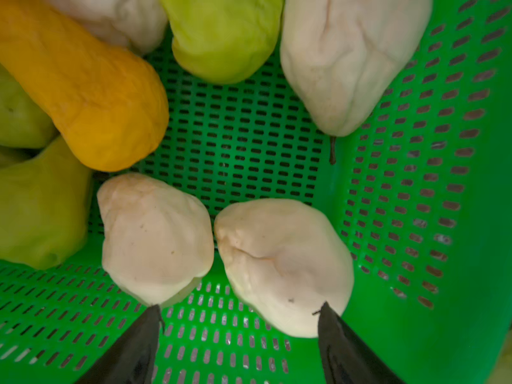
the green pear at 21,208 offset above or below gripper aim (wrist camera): Up: 3.0 cm
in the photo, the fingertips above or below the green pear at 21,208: Below
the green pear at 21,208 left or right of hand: Left
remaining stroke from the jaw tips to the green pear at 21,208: 3.5 cm
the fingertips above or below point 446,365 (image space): Above
